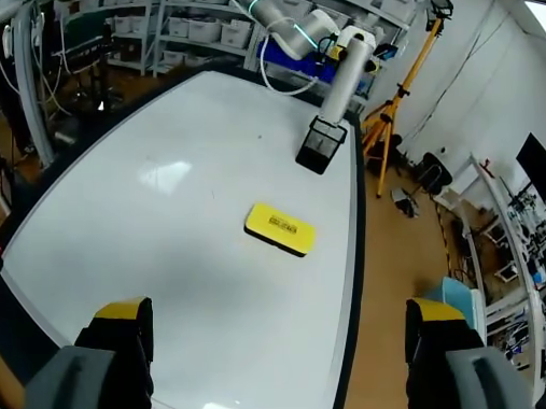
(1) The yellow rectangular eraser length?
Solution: About 10.8 centimeters
